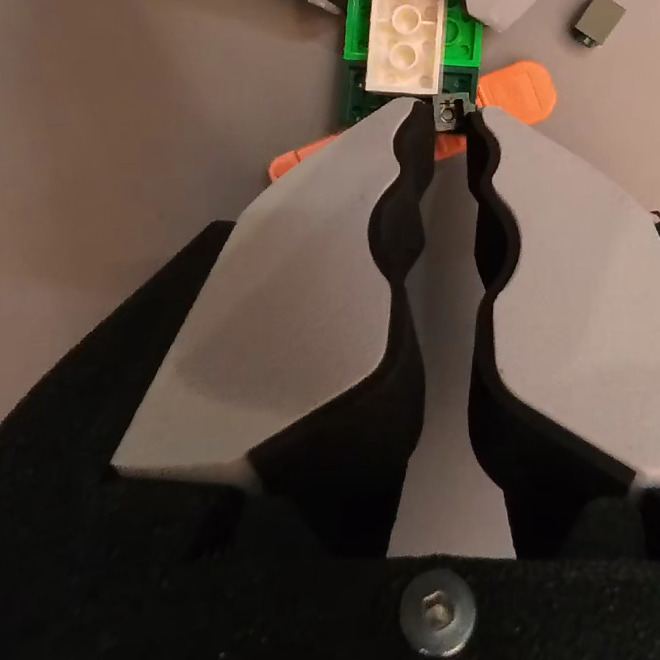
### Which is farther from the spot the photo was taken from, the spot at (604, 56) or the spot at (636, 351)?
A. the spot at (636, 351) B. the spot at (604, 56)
B

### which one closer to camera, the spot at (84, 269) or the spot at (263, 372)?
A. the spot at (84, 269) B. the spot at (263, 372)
B

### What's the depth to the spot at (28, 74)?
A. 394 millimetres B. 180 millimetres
B

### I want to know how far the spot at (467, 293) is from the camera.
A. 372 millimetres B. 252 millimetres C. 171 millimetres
C

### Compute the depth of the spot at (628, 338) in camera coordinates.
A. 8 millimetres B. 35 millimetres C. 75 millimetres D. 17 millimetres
C

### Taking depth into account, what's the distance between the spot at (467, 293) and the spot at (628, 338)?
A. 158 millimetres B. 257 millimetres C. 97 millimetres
C

